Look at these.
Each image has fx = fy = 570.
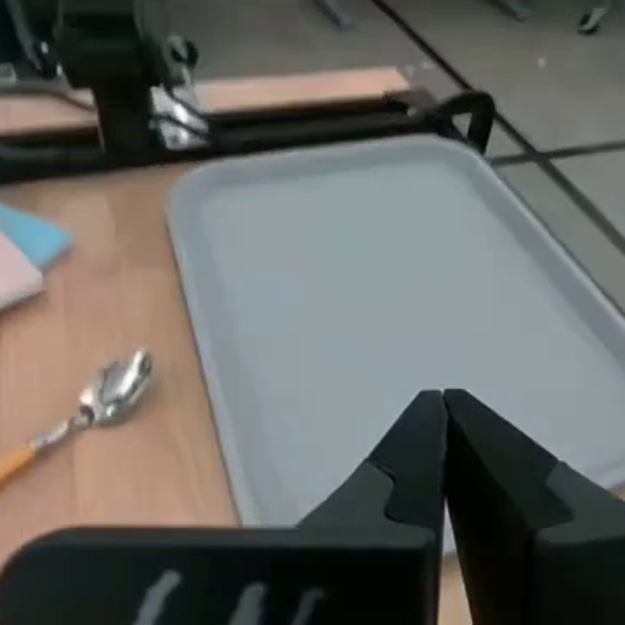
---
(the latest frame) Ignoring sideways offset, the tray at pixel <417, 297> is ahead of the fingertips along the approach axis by thirty-eight centimetres.
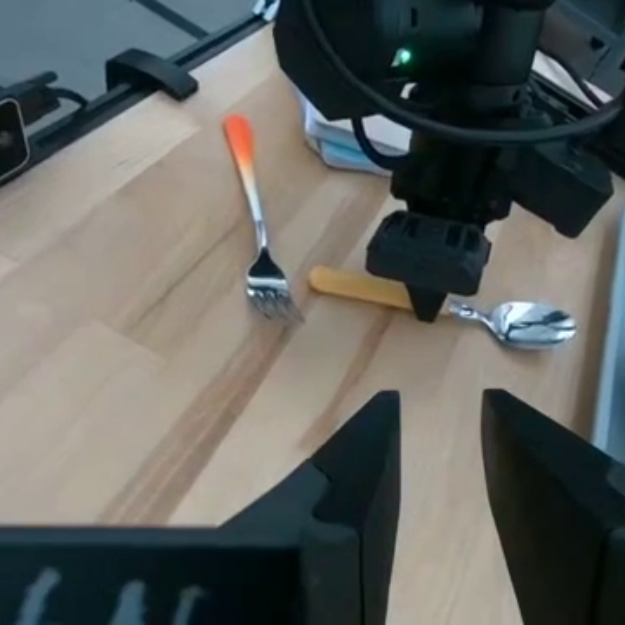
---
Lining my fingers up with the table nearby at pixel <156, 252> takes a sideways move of fourteen centimetres left.
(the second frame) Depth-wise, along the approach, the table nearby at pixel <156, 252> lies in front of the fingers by twenty-two centimetres.
